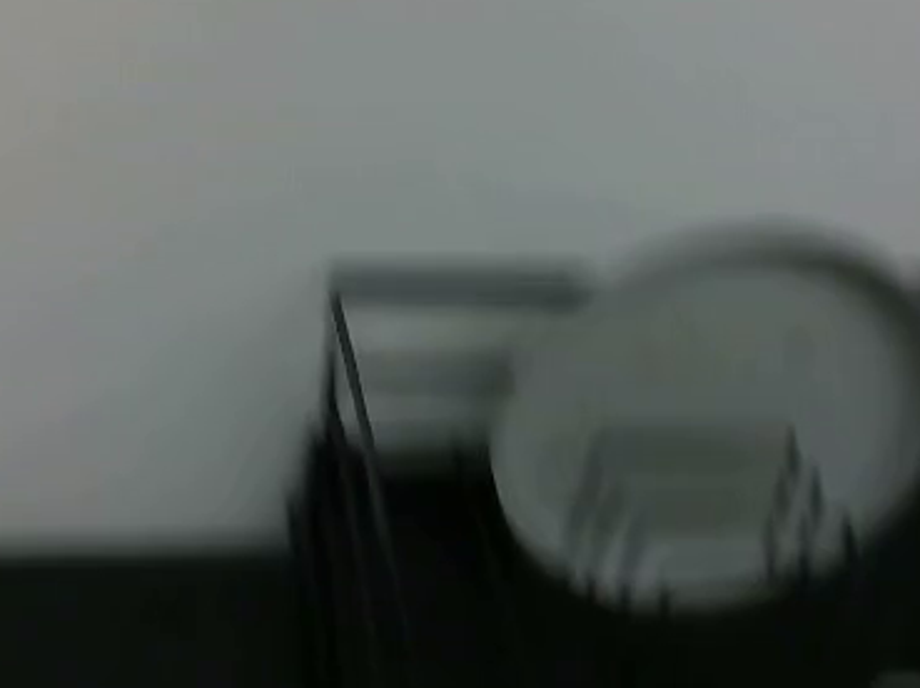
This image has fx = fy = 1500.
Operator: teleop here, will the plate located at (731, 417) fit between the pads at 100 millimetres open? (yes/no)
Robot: no
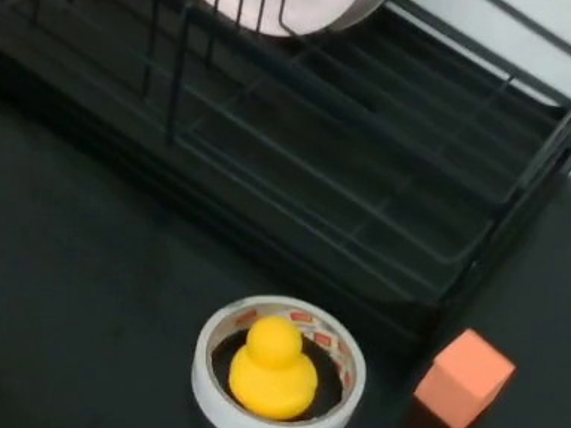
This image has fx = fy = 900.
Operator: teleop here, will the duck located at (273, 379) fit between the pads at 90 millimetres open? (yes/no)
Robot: yes
